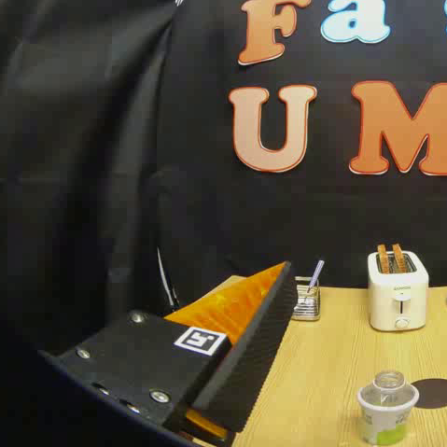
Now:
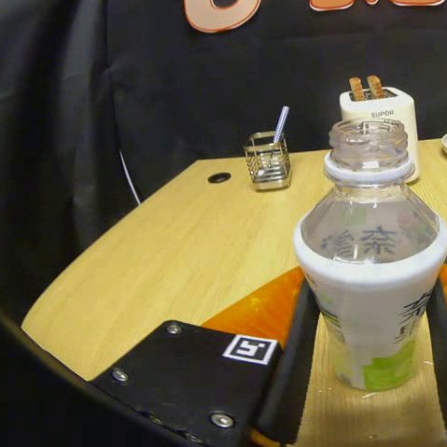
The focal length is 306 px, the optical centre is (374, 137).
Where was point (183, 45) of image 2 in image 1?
[228, 169]
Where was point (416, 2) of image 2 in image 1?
[443, 172]
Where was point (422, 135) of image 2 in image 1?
[433, 286]
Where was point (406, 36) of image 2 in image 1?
[430, 199]
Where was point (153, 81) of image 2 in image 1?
[198, 198]
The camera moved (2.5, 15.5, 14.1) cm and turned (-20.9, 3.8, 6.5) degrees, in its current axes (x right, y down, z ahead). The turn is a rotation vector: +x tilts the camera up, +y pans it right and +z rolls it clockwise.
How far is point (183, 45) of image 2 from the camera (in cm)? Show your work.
In image 1: (228, 169)
Lens distortion: too large to triangulate
Estimated depth ≈ 66.8 cm
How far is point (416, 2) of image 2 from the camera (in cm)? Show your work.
In image 1: (443, 172)
Lens distortion: too large to triangulate
Estimated depth ≈ 68.8 cm
